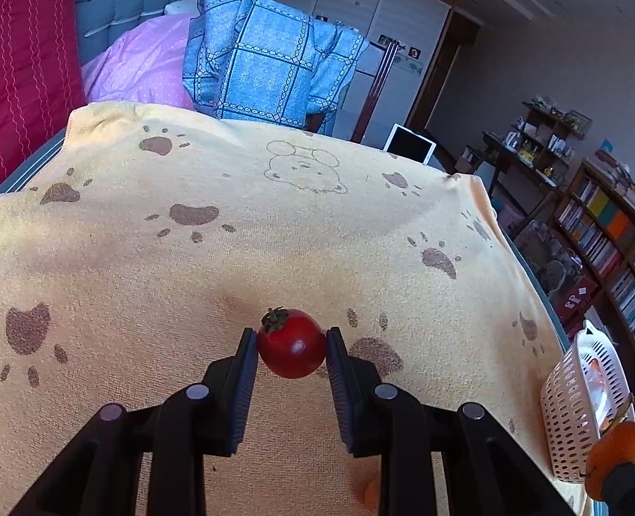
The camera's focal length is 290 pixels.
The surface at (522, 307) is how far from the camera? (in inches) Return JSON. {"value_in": 12.0}
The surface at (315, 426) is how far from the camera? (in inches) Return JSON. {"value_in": 5.9}
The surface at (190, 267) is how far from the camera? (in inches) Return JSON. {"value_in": 7.3}
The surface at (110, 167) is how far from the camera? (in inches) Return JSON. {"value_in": 9.5}
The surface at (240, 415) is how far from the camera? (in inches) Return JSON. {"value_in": 3.0}
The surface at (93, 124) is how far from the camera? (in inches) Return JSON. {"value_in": 10.1}
